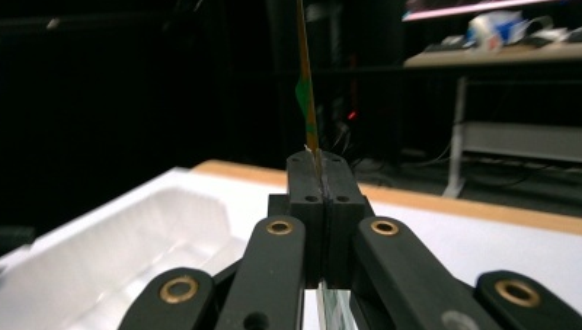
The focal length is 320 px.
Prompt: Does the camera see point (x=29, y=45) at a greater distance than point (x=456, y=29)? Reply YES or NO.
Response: NO

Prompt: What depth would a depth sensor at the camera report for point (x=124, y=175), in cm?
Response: 127 cm

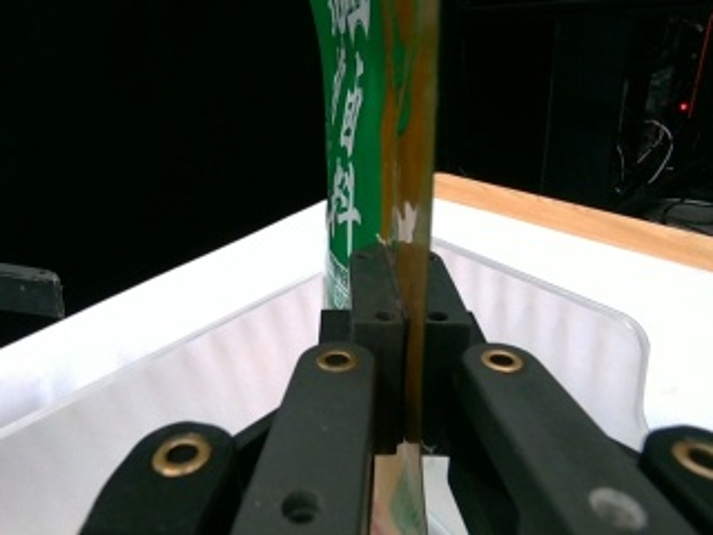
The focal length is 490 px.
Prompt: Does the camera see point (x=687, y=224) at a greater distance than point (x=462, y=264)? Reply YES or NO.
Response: YES

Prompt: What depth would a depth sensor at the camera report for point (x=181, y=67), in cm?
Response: 97 cm

